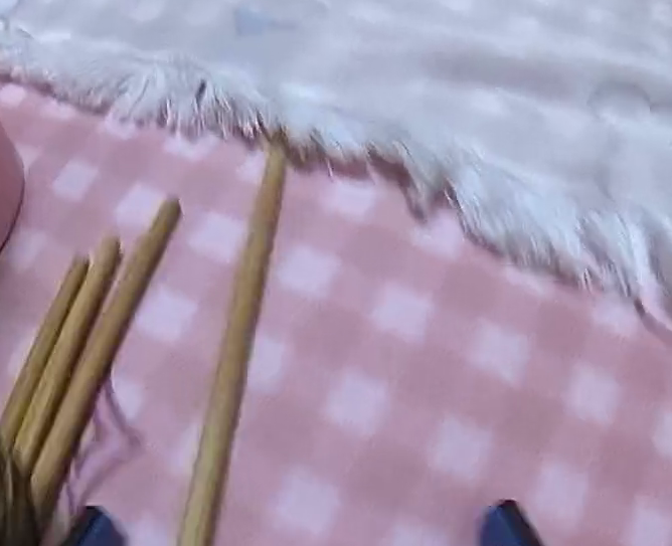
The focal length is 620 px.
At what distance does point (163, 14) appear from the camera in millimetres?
198

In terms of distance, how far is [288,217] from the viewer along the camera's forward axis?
156mm

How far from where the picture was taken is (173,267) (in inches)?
5.83

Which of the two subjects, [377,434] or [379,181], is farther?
[379,181]

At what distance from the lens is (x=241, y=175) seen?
16.3 centimetres

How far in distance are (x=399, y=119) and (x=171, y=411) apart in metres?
0.10

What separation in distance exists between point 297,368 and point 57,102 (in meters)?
0.12

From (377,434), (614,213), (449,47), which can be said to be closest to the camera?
(377,434)

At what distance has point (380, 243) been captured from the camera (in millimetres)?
152

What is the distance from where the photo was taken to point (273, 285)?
0.478ft

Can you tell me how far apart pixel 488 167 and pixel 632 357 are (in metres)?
0.06

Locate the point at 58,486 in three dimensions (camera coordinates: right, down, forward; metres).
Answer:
(-0.060, 0.045, 0.119)

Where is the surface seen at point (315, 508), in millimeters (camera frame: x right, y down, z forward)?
(-4, 47, 120)

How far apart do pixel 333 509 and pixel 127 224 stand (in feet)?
0.29

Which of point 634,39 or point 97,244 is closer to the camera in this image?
point 97,244

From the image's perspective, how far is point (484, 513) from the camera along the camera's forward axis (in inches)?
4.68

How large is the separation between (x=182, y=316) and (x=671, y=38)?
0.664 ft

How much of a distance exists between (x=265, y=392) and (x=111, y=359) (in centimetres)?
3.7

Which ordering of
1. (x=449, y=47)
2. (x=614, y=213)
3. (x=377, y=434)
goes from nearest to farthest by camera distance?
1. (x=377, y=434)
2. (x=614, y=213)
3. (x=449, y=47)

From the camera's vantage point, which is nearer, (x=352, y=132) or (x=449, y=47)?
(x=352, y=132)

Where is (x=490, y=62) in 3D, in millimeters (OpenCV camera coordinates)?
(49, -67, 185)

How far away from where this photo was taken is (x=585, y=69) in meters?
0.19

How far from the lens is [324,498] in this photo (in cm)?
12.1
